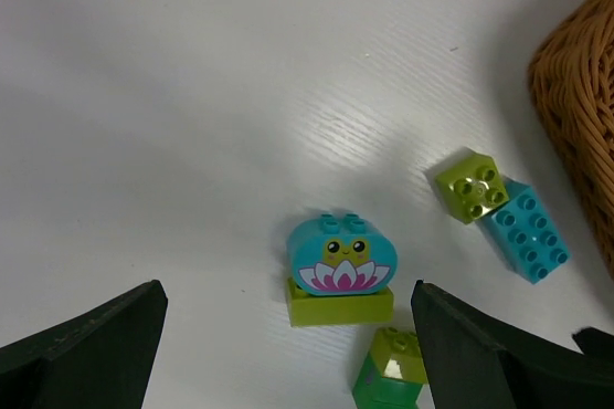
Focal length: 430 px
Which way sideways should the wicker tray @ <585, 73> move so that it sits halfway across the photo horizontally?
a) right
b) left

b

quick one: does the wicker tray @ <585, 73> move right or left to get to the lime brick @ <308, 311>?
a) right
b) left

b

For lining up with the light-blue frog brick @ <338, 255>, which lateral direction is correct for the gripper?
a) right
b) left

a

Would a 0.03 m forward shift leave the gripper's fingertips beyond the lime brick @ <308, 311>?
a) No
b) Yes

a

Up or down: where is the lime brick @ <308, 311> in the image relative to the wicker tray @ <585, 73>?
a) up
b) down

b

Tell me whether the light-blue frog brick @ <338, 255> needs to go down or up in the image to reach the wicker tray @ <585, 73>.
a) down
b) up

b

